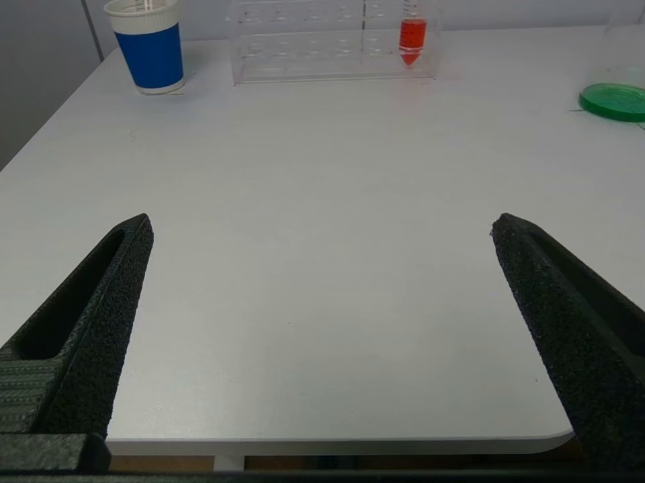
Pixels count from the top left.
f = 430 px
camera-to-spot at x=27, y=351 distance (cm)	7
range to the spot at x=394, y=136 (cm)	42
proximity winner the spot at x=641, y=78 vs the spot at x=207, y=382	spot at x=207, y=382
camera range to the spot at x=312, y=401 (cm)	22
the spot at x=412, y=261 distance to camera (cm)	29
the spot at x=615, y=247 depth value (cm)	31
